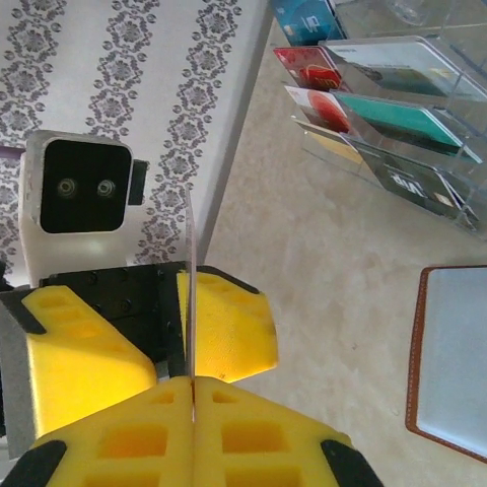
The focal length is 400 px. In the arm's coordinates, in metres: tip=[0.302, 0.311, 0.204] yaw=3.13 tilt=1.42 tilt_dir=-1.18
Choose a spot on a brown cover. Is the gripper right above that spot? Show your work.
Brown cover: pixel (419, 317)
Spot straight below the gripper: right of the picture
Error right in the picture ≈ -0.068 m
Error up in the picture ≈ 0.095 m
Picture right, in the arm's axes = (cos(yaw), sin(yaw)) = (cos(3.13), sin(3.13)) = (-1.000, 0.012)
Picture up, in the arm's axes = (-sin(yaw), cos(yaw)) = (-0.012, -1.000)
Move = error right · picture right + error up · picture up = -0.068 · (-1.000, 0.012) + 0.095 · (-0.012, -1.000) = (0.067, -0.096) m
Target = tip + move = (0.302, 0.311) + (0.067, -0.096) = (0.369, 0.215) m
Distance to move = √(0.067² + (-0.096)²) = 0.117 m
Lined up (within 0.02 m)? 0.117 ≥ 0.02, so no
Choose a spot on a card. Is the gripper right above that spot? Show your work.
Card: pixel (308, 65)
Spot straight below the gripper: right of the picture
Error right in the picture ≈ -0.014 m
Error up in the picture ≈ 0.272 m
Picture right, in the arm's axes = (cos(yaw), sin(yaw)) = (cos(3.13), sin(3.13)) = (-1.000, 0.012)
Picture up, in the arm's axes = (-sin(yaw), cos(yaw)) = (-0.012, -1.000)
Move = error right · picture right + error up · picture up = -0.014 · (-1.000, 0.012) + 0.272 · (-0.012, -1.000) = (0.011, -0.272) m
Target = tip + move = (0.302, 0.311) + (0.011, -0.272) = (0.313, 0.039) m
Distance to move = √(0.011² + (-0.272)²) = 0.272 m
Lined up (within 0.02 m)? 0.272 ≥ 0.02, so no
